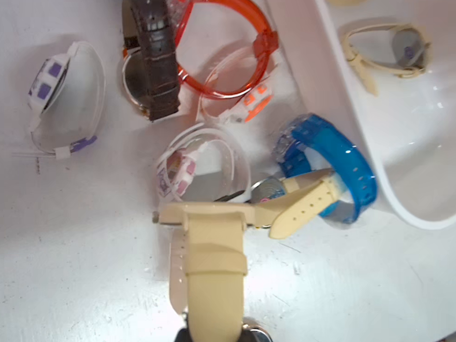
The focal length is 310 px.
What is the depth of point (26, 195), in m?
0.19
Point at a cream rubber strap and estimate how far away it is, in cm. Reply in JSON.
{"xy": [357, 61], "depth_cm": 25.7}
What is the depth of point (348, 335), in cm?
25.7
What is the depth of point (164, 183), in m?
0.20
